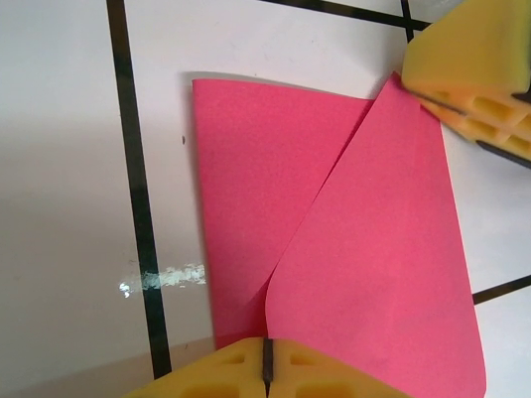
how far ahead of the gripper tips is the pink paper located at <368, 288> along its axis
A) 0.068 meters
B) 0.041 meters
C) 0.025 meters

C)

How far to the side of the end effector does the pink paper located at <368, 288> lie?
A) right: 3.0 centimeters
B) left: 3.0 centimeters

A)

